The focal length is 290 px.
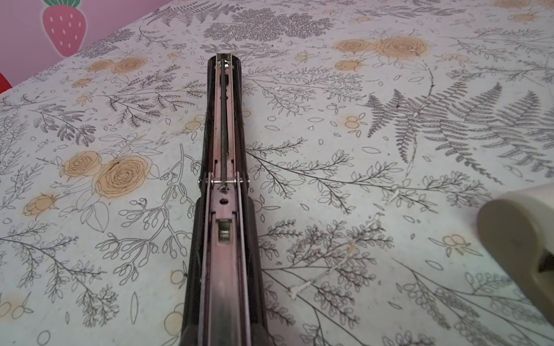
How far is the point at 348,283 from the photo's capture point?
0.433ft

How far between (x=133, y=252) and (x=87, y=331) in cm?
3.9

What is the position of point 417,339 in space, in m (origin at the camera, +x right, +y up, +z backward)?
(0.051, -0.059, -0.118)

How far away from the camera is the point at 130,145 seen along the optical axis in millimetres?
204

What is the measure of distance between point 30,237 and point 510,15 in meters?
0.44

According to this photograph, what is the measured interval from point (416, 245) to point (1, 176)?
0.28 metres

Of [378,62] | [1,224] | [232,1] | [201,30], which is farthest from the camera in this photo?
[232,1]

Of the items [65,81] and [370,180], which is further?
[65,81]

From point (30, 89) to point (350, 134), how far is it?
339 millimetres

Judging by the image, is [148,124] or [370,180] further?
[148,124]

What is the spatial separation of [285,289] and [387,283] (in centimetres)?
4.4

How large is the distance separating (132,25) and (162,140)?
299 millimetres

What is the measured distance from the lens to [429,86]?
241 millimetres

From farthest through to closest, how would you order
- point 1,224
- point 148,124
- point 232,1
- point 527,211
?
point 232,1 > point 148,124 > point 1,224 > point 527,211

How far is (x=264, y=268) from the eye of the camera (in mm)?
136

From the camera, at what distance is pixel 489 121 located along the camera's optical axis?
0.21 metres

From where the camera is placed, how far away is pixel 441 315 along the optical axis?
0.12m

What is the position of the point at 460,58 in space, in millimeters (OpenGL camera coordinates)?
(146, 88, -269)

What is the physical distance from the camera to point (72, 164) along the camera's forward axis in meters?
0.19

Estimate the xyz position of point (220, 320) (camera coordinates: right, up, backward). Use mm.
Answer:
(-18, -43, -86)

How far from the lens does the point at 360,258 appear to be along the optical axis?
141mm

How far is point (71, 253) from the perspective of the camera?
0.14 metres

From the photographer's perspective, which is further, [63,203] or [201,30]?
[201,30]
